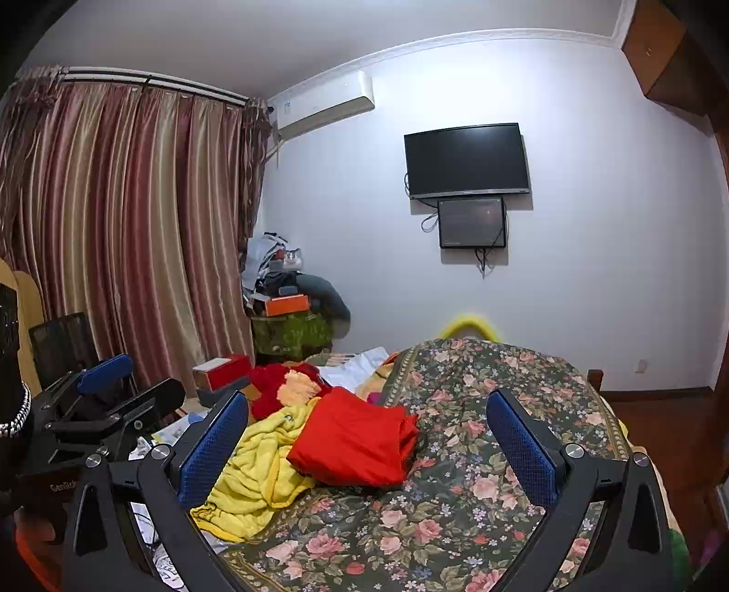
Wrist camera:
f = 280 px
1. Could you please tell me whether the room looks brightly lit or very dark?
Fairly brightly lit
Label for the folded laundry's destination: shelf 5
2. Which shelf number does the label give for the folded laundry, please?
Shelf 5
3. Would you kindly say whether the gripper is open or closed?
Open
4. the crumpled yellow garment at 263,456 vs point 285,90, which is further away
Point 285,90.
5. How far off is the floral bed cover at 479,456 from whoever took this picture?
18.3 inches.
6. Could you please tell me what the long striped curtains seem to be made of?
Fabric
7. Is the folded red garment at 355,445 in excess of 10 inches from the lens?
Yes.
